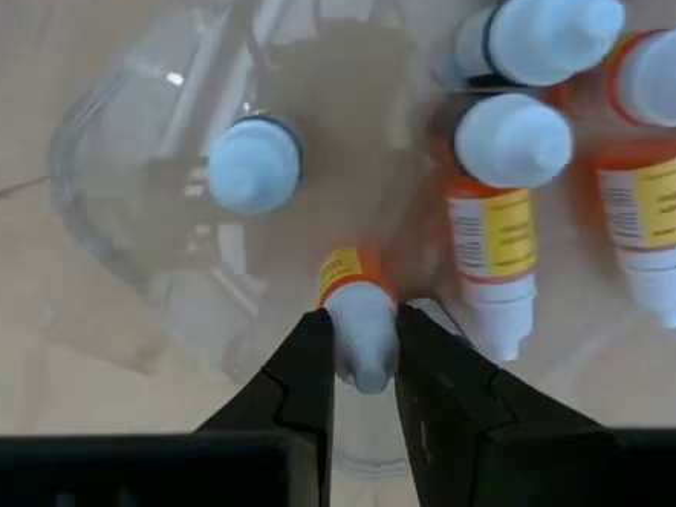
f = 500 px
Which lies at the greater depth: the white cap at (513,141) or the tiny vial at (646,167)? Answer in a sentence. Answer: Of the two, the white cap at (513,141) and the tiny vial at (646,167), the farther is the tiny vial.
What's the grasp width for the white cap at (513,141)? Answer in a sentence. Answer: Side to side, the width of the white cap at (513,141) is about 20 mm.
